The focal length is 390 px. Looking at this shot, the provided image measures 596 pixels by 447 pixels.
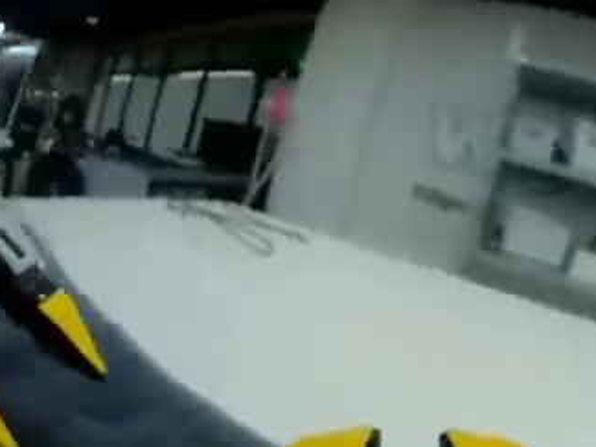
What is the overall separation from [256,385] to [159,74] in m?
5.440

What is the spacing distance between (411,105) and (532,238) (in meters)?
1.324

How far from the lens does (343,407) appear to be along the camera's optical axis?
12.24 inches

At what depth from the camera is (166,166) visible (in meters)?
2.491

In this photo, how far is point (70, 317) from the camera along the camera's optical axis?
17.3 centimetres

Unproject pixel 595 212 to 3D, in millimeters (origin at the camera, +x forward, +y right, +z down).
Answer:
(1954, 1855, -104)

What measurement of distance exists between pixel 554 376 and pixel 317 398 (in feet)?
1.131

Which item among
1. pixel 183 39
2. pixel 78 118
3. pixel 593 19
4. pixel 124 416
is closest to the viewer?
pixel 124 416

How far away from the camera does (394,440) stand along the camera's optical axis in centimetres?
26.9

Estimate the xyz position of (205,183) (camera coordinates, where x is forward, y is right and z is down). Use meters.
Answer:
(2.748, -0.675, -0.290)

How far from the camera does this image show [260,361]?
369mm

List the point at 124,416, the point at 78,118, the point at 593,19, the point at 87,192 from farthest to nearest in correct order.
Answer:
the point at 78,118
the point at 87,192
the point at 593,19
the point at 124,416

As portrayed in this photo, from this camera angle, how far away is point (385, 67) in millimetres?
2615

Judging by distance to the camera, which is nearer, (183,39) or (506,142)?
(506,142)

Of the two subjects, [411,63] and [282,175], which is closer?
[411,63]

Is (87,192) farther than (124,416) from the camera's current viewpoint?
Yes

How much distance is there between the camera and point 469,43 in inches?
95.74

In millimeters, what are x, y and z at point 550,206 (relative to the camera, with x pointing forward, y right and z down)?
(2125, 1601, -132)

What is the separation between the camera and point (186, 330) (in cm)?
40.3

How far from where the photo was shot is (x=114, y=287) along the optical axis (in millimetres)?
463

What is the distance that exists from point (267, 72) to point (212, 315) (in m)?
3.877

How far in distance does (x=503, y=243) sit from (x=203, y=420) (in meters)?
2.163

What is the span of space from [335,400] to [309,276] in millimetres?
387
